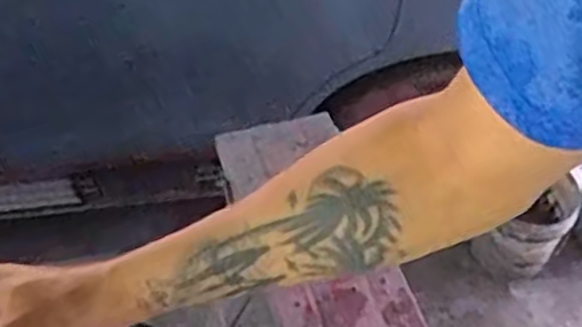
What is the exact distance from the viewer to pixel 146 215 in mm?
2400

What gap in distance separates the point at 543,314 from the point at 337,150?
218.6 centimetres

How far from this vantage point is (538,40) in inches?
12.11

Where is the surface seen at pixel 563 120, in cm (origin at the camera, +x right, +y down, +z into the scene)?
(11.1, -1.7, 32.4)

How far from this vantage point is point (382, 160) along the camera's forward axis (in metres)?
0.43

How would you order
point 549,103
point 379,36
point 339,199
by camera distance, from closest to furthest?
1. point 549,103
2. point 339,199
3. point 379,36

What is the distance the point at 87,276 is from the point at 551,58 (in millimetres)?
320

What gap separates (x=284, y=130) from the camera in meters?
1.68

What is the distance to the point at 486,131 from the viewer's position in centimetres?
38.2

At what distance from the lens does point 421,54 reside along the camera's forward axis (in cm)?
219.7

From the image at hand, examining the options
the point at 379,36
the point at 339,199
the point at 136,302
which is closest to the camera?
the point at 339,199

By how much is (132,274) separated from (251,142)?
1190 millimetres

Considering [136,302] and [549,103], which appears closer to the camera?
[549,103]

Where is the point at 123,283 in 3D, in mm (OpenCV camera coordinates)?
(-101, 73, 487)

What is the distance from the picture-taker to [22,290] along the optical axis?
49.8cm

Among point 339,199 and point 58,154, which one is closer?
point 339,199

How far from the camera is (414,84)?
2.26 meters

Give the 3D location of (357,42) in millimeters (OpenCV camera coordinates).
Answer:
(172, -312, 2087)

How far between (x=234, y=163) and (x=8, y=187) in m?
0.94

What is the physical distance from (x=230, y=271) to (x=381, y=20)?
1677mm

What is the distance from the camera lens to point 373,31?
82.19 inches

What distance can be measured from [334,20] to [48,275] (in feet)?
5.23
